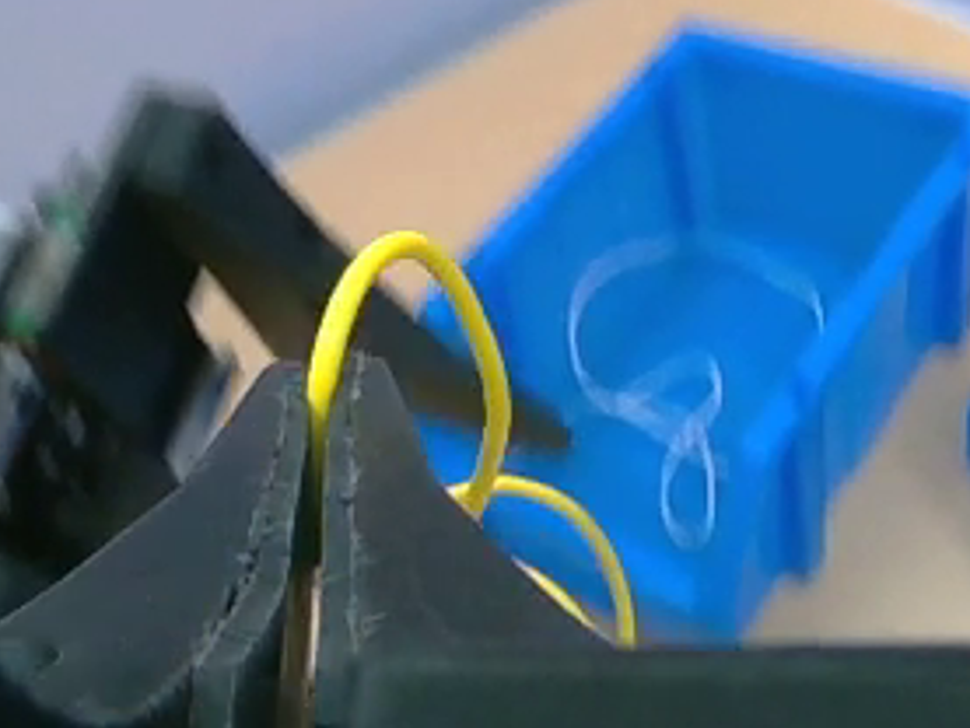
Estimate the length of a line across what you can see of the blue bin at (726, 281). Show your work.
Real size ≈ 16.5 cm
Opposite edges: (536, 184), (891, 410)
Size in the image = √((891 − 536)² + (410 − 184)²) = 421 px
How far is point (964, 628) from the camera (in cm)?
49.9
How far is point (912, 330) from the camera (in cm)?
54.5
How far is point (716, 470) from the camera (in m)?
0.571
